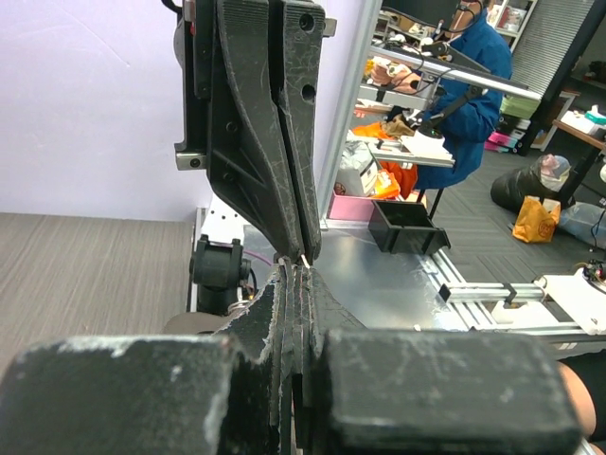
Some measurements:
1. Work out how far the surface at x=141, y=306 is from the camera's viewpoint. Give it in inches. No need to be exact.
Approximately 24 in
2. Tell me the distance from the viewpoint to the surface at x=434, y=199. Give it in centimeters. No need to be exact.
Approximately 204 cm
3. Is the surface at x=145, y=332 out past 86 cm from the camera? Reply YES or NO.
NO
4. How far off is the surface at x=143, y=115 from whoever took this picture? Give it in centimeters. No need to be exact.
Approximately 71 cm
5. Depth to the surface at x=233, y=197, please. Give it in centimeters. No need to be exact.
Approximately 21 cm
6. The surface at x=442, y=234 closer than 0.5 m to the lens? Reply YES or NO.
NO
